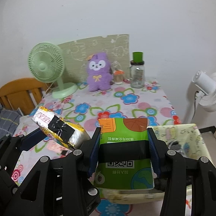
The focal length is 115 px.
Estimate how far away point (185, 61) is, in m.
0.657
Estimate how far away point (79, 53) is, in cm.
61.7
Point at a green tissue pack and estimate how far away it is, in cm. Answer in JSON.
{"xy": [123, 138], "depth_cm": 9.9}
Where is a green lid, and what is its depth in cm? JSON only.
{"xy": [137, 57], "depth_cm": 51.9}
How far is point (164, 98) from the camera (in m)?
0.509
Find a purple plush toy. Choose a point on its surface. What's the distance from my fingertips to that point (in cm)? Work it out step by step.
Where the fingertips would meet: at (125, 133), depth ≈ 12.9 cm
Purple plush toy: at (99, 73), depth ≈ 57.5 cm
Ahead = object depth - fingertip depth = 57.5 - 12.9 = 44.6 cm
Right of the fingertips ≈ -13.0 cm
Down from the fingertips ≈ -18.6 cm
Straight-line distance = √(ahead² + right² + down²) = √(44.6² + (-13.0)² + (-18.6)²) = 50.0 cm
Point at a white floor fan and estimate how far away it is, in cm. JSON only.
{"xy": [212, 89], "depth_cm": 54.9}
